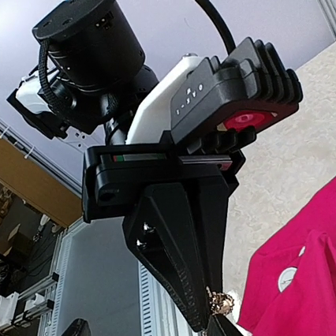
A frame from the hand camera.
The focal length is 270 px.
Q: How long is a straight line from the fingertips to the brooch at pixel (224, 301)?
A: Roughly 0.054m.
